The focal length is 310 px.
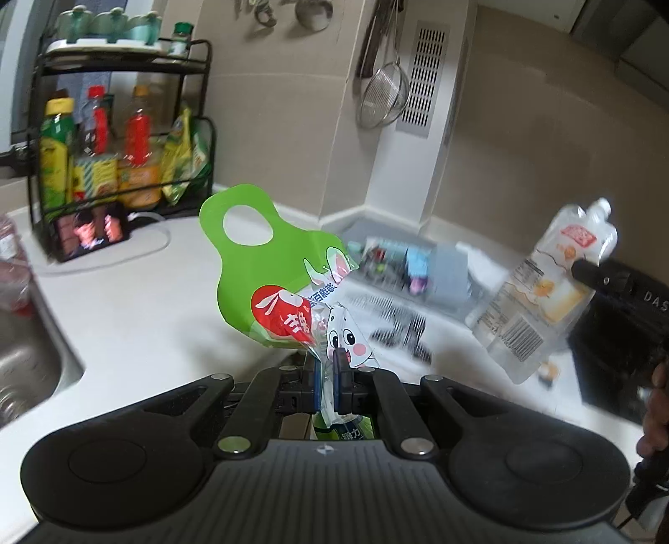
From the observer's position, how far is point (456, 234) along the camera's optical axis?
0.79 meters

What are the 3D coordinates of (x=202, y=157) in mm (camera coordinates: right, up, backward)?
(-270, 261, -596)

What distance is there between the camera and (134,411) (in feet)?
0.21

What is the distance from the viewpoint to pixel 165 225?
0.57 m

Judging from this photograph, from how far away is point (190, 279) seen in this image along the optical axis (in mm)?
416

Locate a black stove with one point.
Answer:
(619, 334)

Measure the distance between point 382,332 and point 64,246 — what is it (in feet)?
1.67

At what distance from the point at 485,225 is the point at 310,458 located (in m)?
0.83

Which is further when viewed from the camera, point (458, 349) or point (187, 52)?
point (187, 52)

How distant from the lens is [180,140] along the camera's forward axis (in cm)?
54.0

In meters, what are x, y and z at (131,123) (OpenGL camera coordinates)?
(-0.363, 0.285, -0.438)

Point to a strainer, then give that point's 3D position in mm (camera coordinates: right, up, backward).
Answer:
(383, 98), at (107, 344, -520)

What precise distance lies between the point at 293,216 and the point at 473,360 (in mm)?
411

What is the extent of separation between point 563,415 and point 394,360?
232 millimetres

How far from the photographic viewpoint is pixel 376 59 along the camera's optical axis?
464 millimetres

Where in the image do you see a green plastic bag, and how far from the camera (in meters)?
[266, 267], 0.154 meters

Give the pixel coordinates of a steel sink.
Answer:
[25,355]

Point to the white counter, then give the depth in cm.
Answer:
(137,301), 34.5 cm

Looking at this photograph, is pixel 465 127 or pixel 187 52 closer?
pixel 187 52

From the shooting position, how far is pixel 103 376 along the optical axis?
229 millimetres

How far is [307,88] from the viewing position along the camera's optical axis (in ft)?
1.62

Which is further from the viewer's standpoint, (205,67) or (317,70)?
(205,67)
